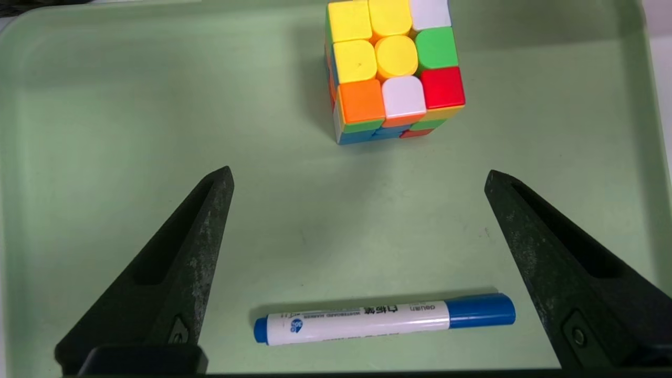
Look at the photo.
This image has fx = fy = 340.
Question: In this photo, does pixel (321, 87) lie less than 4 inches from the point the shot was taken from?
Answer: No.

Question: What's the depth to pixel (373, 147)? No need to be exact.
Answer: 8 inches.

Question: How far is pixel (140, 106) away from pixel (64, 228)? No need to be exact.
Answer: 3 inches.

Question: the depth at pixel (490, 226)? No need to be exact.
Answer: 8 inches.

